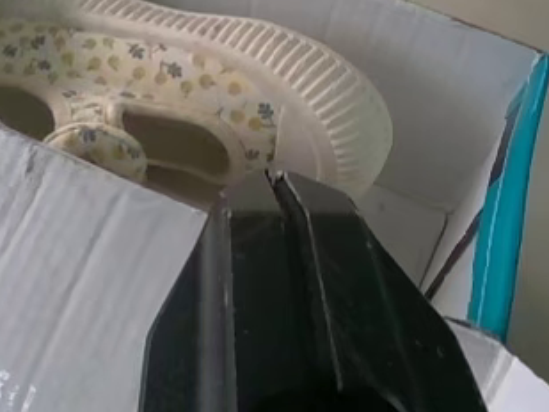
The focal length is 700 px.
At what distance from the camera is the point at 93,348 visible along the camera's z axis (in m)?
0.163

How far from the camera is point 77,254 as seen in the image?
16.6 cm

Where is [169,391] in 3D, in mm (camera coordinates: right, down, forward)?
(-10, 17, 64)

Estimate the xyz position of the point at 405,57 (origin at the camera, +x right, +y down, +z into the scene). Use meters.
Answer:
(0.048, -0.055, 0.261)

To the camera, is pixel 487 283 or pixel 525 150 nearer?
pixel 487 283

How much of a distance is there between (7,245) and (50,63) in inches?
4.19

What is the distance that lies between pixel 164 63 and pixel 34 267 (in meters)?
0.108

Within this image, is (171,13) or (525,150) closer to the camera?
(525,150)

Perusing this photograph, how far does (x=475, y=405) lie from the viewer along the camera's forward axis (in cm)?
6.5

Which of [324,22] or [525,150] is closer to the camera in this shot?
[525,150]

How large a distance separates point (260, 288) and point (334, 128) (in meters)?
0.176

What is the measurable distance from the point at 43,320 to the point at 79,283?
0.013 metres

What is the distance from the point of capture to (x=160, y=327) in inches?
2.85

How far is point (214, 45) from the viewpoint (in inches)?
9.83

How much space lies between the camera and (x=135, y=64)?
0.249 metres

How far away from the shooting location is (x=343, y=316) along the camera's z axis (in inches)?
2.54

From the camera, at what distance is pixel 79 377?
6.43 inches

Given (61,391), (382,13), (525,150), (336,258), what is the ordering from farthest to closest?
(382,13)
(525,150)
(61,391)
(336,258)

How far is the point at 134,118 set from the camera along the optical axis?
24.4 cm

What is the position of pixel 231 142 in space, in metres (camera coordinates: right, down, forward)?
(-0.015, -0.022, 0.245)

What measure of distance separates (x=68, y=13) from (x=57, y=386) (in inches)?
6.00

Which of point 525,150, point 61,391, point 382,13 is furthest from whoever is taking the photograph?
point 382,13
